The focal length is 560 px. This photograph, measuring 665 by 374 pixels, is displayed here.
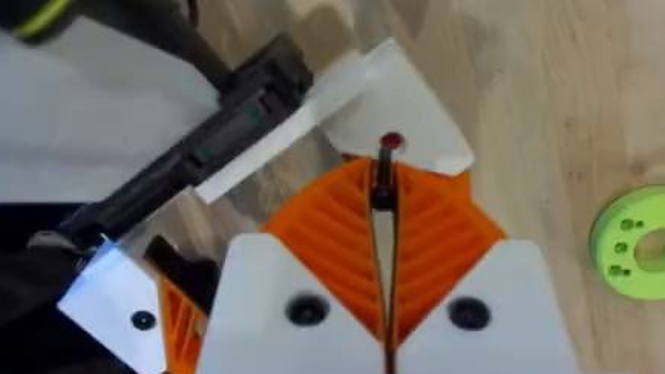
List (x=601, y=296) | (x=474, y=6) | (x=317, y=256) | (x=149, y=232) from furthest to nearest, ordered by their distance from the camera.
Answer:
(x=601, y=296)
(x=474, y=6)
(x=149, y=232)
(x=317, y=256)

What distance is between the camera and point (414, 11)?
14.13 inches

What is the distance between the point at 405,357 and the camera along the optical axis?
103 mm

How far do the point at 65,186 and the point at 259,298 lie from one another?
9.0cm

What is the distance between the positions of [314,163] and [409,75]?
0.691 feet

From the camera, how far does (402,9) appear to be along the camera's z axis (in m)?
0.359

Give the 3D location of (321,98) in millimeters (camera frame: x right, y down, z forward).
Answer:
(-4, -30, 192)

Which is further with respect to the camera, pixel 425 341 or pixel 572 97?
pixel 572 97

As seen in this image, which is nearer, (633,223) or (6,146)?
(6,146)

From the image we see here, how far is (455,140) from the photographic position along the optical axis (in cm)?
20.9

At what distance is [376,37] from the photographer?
0.368 meters

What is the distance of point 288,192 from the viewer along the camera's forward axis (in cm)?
41.6

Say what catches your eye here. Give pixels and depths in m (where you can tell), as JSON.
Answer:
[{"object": "thin dark screw", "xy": [382, 178]}, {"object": "white block", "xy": [405, 92], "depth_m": 0.201}]

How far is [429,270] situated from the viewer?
12.9 centimetres

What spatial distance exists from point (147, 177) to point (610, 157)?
32.3 centimetres

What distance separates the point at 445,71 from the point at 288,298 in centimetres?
28.7

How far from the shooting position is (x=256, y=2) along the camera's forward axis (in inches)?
14.35

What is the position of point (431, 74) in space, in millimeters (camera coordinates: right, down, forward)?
(67, -77, 375)
